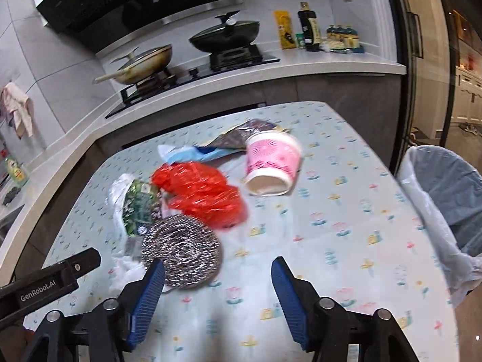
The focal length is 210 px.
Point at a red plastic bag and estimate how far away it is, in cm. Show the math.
Position in the image: (204, 195)
Opposite edges: (189, 215), (213, 167)
Span in pixels = √((213 - 189)² + (215 - 167)²) = 54 px
Physical span ≈ 6.5 cm
Distance from the camera = focal length · physical span / span in pixels = 210 · 6.5 / 54 = 25.3 cm
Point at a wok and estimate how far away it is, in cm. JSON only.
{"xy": [140, 66], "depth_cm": 68.3}
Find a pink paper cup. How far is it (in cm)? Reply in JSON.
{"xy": [274, 152], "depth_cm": 25.6}
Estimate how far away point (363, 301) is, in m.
0.145
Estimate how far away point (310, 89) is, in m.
0.598
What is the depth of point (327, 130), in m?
0.335
